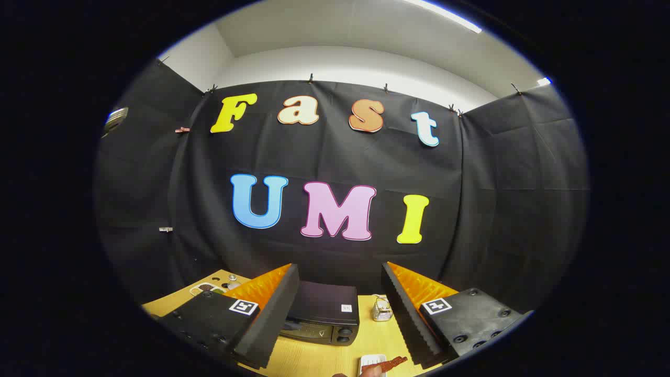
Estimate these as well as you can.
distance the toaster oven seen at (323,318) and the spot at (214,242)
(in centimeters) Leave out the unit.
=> 81.4
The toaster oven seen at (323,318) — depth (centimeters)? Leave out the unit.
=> 32.8
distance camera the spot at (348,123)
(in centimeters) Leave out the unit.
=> 86.5
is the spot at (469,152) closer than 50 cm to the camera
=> No
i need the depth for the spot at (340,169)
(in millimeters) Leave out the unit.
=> 843
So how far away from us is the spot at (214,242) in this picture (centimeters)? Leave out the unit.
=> 76.4
